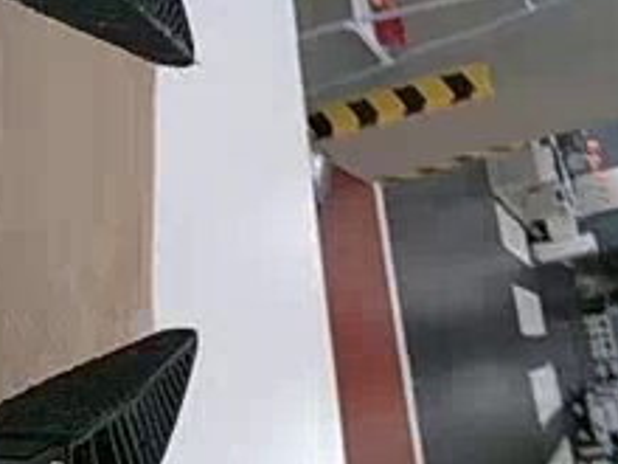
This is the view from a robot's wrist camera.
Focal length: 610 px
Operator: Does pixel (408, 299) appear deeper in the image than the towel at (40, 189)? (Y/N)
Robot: Y.
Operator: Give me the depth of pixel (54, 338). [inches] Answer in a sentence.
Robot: Looking through the camera, pixel (54, 338) is about 11.7 inches away.
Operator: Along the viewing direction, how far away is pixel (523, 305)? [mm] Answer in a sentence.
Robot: Along the camera's viewing axis, pixel (523, 305) is 6745 millimetres out.
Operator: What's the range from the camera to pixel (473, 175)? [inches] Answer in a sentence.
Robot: Seen from the camera, pixel (473, 175) lies at a depth of 227.9 inches.
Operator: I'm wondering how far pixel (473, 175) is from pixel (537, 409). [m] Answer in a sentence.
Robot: The estimated distance from pixel (473, 175) to pixel (537, 409) is 2.476 metres.
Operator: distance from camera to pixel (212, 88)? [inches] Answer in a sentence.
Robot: Along the camera's viewing axis, pixel (212, 88) is 19.1 inches out.
